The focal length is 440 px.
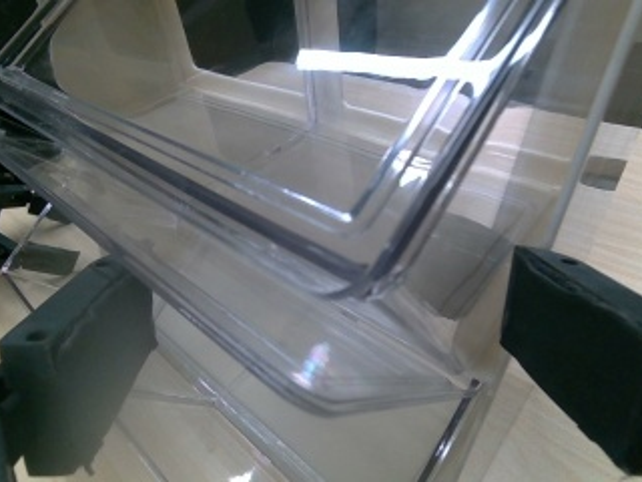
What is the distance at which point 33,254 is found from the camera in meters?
0.344

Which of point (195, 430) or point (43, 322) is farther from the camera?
point (195, 430)

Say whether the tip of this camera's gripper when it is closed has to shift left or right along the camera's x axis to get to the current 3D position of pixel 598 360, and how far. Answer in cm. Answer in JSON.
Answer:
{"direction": "right", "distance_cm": 4.7}

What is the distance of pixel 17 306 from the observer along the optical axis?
0.343 metres

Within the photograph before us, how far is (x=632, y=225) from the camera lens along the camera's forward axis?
33.8 cm

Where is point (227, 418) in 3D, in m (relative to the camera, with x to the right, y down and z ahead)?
(-0.056, 0.105, 0.255)

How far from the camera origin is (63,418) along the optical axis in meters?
0.066

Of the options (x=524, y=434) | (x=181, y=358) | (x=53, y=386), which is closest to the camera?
(x=53, y=386)

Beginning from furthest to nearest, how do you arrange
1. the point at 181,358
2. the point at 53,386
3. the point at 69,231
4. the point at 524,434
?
the point at 69,231 > the point at 181,358 > the point at 524,434 > the point at 53,386

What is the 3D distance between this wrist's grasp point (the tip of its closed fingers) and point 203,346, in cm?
20.9

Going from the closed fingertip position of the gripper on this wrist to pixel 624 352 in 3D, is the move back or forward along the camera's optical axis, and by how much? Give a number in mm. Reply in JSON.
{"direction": "back", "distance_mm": 41}

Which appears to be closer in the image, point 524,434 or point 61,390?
point 61,390

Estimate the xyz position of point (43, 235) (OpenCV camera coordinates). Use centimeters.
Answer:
(-26.4, -0.5, 39.5)

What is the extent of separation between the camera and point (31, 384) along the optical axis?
0.206 ft

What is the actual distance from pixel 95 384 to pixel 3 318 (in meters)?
0.344

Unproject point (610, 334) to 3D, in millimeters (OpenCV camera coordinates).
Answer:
(47, 15, 75)

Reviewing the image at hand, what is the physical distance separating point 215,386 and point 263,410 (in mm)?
37

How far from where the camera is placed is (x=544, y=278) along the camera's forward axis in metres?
0.089

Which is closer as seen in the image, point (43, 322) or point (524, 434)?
point (43, 322)

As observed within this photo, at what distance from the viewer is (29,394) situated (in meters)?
0.063

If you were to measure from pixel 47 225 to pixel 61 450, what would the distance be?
1.354 ft

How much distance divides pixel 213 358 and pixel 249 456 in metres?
0.071

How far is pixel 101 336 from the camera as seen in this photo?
7.3 cm

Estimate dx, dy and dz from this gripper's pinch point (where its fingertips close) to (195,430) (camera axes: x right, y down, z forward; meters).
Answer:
(-0.075, 0.105, 0.138)

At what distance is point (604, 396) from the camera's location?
7.7cm

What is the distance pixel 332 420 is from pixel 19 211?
39.8cm
